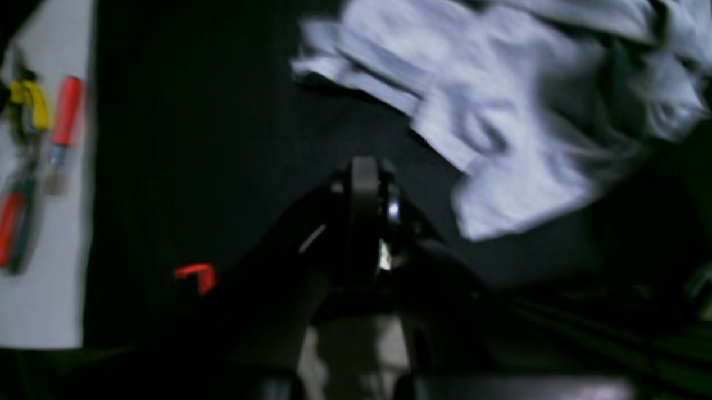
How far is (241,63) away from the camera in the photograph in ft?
1.00

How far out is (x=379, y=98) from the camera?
0.893 feet

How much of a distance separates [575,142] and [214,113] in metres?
0.32

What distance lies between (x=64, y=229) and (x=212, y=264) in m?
0.17

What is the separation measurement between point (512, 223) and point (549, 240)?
2.9 cm

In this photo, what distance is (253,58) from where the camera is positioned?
302mm

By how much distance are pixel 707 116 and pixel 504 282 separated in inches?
7.91

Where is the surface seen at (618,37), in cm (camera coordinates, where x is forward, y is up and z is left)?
(24.0, 13.1, -21.2)

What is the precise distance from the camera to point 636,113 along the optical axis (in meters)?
0.23

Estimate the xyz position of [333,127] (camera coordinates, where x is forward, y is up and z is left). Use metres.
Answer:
(0.277, 0.065, 0.020)

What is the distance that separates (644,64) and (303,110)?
27.9 cm

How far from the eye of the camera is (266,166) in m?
0.28

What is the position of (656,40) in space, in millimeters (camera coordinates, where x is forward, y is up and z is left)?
(232, 125, -236)

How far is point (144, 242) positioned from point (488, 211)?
309 millimetres

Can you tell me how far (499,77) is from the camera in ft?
0.84

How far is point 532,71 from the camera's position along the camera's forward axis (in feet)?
0.83

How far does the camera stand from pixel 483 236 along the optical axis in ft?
0.78

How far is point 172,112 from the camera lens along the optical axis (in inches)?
12.17
